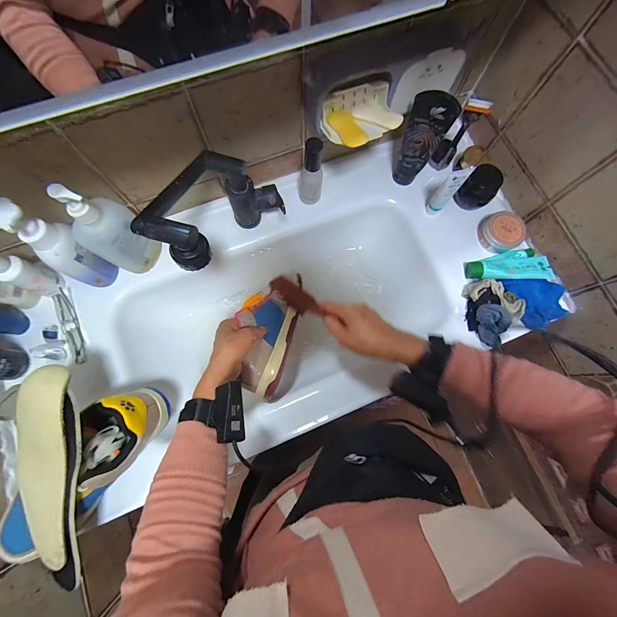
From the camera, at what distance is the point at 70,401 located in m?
0.377

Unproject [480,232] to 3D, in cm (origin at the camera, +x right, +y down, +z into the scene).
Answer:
(34.1, -15.0, 58.5)

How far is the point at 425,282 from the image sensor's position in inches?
23.99

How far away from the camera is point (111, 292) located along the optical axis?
1.828ft

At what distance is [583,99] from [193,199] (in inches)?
25.39

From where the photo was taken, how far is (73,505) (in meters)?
0.380

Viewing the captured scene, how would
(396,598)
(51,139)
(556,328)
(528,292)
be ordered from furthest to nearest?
(556,328), (528,292), (51,139), (396,598)

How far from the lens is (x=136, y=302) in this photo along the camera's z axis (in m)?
0.570

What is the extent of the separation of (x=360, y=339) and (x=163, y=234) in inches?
11.45

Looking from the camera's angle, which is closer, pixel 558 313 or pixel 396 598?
pixel 396 598

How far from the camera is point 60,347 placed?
0.517 m

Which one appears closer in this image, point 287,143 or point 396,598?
point 396,598

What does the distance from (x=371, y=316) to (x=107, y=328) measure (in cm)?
47.0

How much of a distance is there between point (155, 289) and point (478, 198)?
659 mm

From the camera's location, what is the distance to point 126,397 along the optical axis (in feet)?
1.424

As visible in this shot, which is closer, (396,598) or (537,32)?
(396,598)

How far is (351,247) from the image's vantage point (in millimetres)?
683

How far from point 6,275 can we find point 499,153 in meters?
0.888

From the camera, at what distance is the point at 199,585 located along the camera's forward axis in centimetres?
27.5

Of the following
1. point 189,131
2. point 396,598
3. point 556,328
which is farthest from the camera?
point 556,328

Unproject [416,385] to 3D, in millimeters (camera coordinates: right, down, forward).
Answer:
(142, 102, 389)

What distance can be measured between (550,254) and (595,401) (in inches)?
14.72

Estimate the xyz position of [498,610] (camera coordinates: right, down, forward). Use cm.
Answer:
(11.5, 18.4, 17.9)
